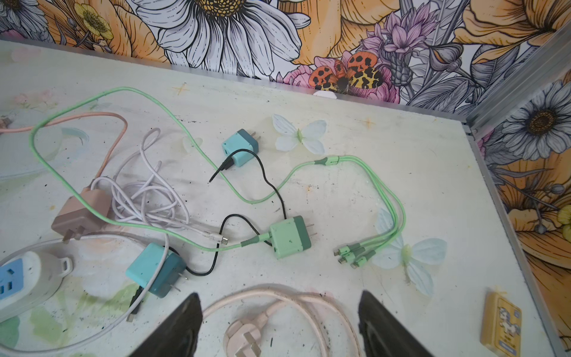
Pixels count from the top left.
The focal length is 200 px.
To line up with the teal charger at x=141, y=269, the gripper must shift left.
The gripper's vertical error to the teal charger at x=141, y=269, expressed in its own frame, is 8.3 cm down.
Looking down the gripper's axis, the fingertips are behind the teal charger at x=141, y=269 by 9.7 cm.
